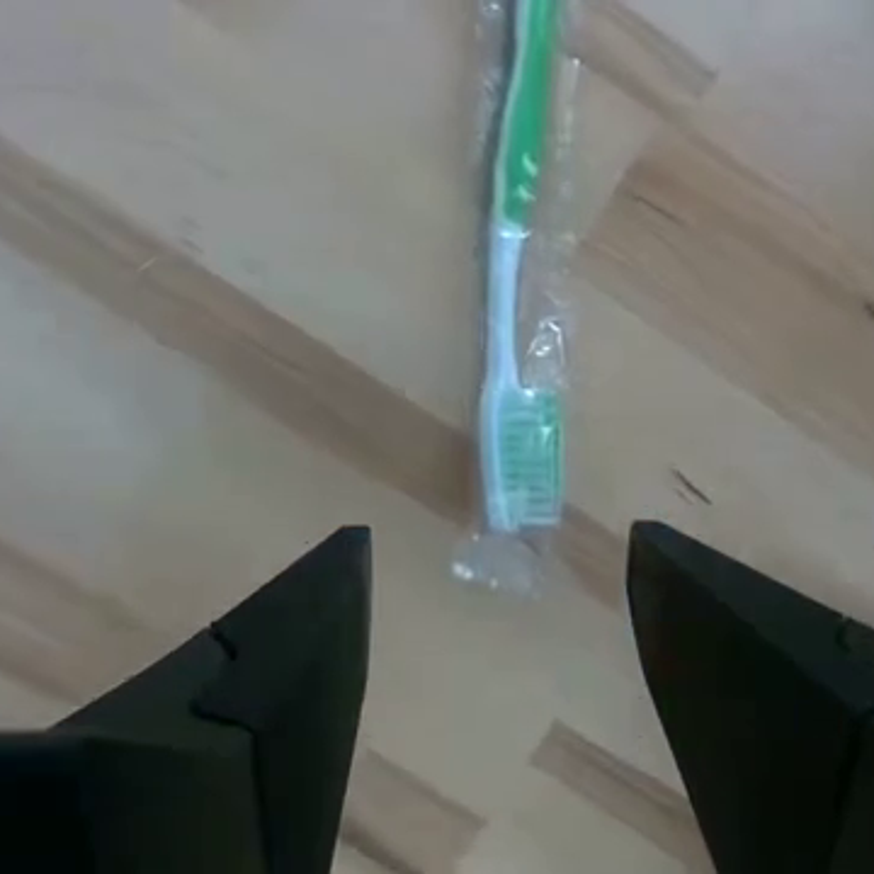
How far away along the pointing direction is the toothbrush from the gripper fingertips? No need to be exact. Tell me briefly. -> 0.07 m along the approach axis.
